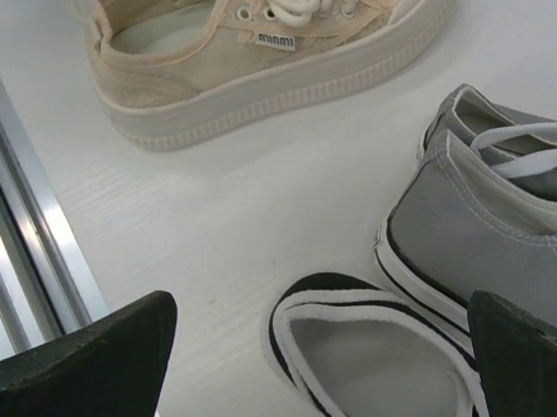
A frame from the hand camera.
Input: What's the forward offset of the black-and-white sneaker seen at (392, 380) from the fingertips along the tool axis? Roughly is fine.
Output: roughly 4 centimeters
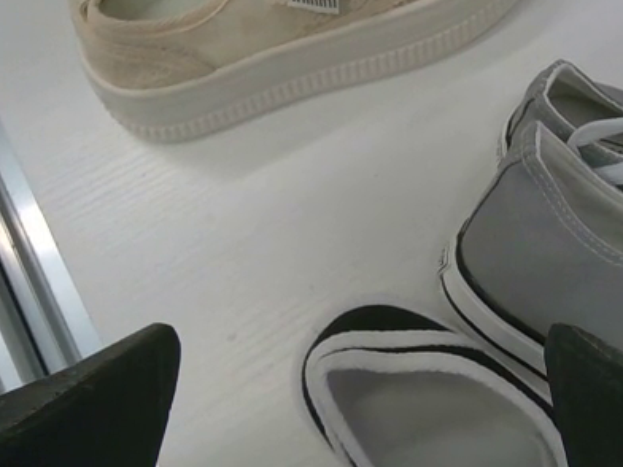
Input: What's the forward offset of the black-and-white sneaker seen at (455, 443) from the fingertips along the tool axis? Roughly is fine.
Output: roughly 4 centimeters
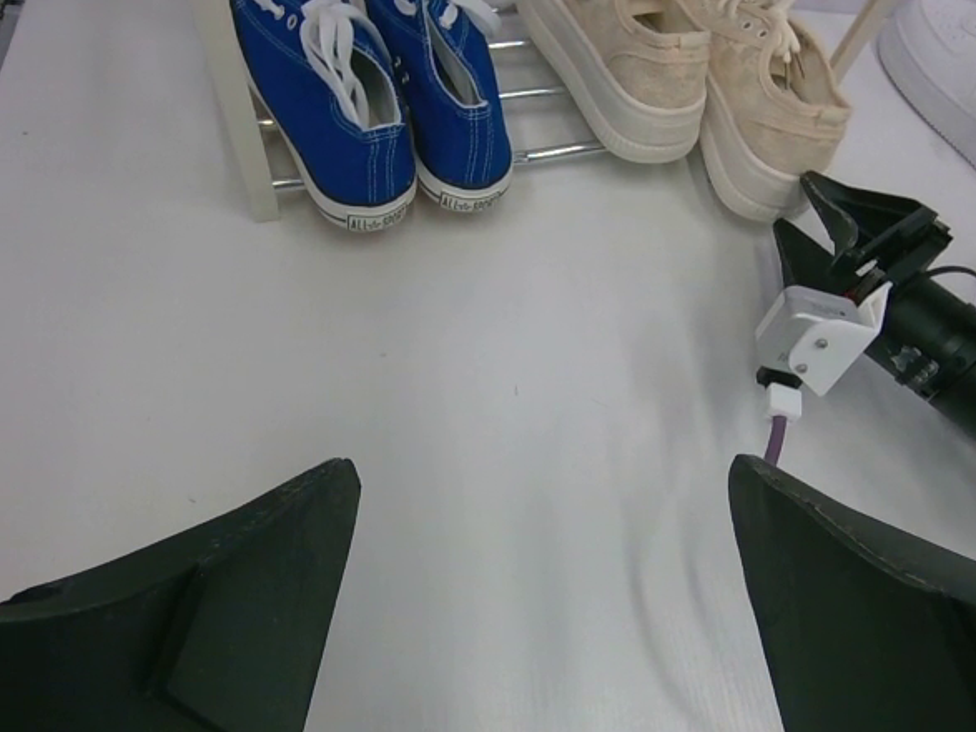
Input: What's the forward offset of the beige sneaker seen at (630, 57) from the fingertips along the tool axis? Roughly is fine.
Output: roughly 37 centimeters
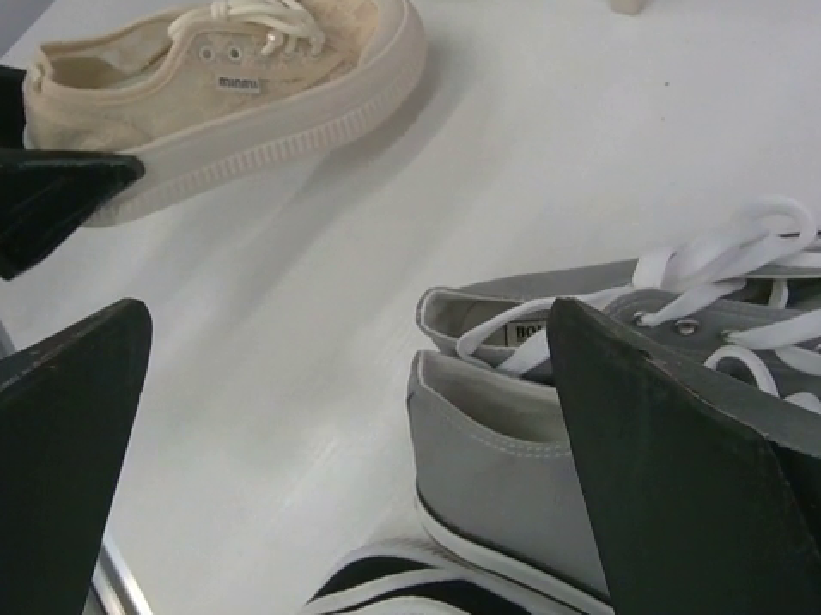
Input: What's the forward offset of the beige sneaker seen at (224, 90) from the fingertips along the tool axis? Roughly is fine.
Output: roughly 21 centimeters
